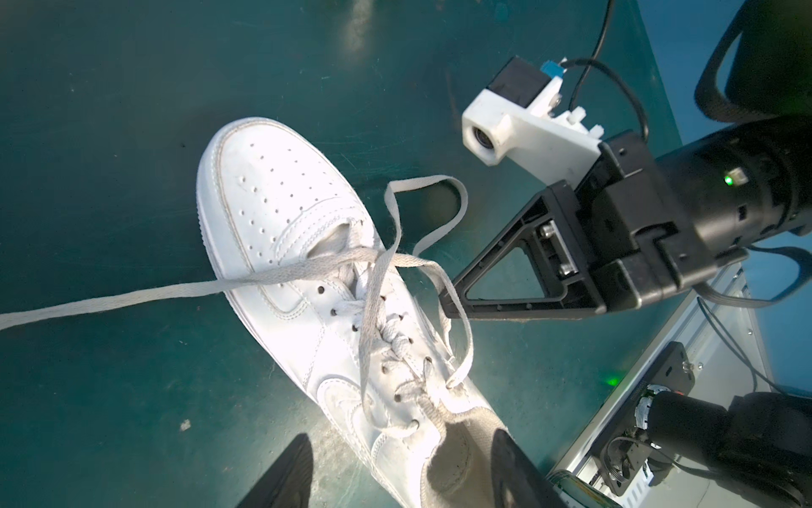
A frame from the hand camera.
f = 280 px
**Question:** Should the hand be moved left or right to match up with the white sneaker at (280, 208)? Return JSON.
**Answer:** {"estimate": "left"}

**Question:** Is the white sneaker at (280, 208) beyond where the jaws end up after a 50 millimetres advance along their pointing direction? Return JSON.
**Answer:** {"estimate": true}

